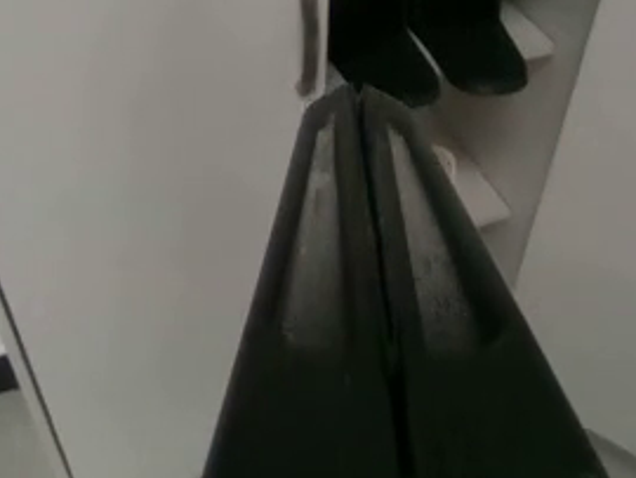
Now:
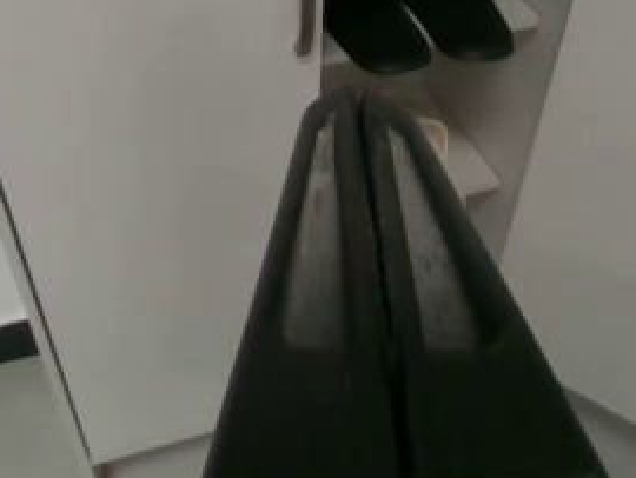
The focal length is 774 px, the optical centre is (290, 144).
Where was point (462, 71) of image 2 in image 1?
[473, 105]
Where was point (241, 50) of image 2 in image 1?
[239, 90]
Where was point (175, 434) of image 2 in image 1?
[169, 477]
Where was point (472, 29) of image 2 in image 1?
[485, 63]
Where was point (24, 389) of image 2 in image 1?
[8, 424]
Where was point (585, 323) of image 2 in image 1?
[600, 362]
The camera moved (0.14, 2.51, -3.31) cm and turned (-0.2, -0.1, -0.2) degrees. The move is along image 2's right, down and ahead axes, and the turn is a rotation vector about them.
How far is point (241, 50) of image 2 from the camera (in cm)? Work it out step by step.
Match in image 1: (239, 90)
Lens distortion: small
With the camera's turn undone = (239, 90) rotated by (0.2, 0.1, 0.2) degrees = (241, 87)
Parallax in y = 87 - 50 = 37 px
Pixels from centre = 87 - 144 = -57 px
Depth = (focal length * move down - pixels from centre * move ahead) / parallax = (774 * 2.51 - (-57) * (-3.31)) / 37 = (1942.74 - 188.67) / 37 = 1754.07 / 37 = 47.4 cm
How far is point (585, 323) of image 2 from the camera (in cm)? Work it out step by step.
Match in image 1: (600, 362)
Lens distortion: small
With the camera's turn undone = (600, 362) rotated by (0.2, 0.1, 0.2) degrees = (601, 360)
Parallax in y = 360 - 323 = 37 px
Pixels from centre = 360 - 144 = 216 px
Depth = (focal length * move down - pixels from centre * move ahead) / parallax = (774 * 2.51 - 216 * (-3.31)) / 37 = (1942.74 - (-714.96)) / 37 = 2657.7 / 37 = 71.8 cm
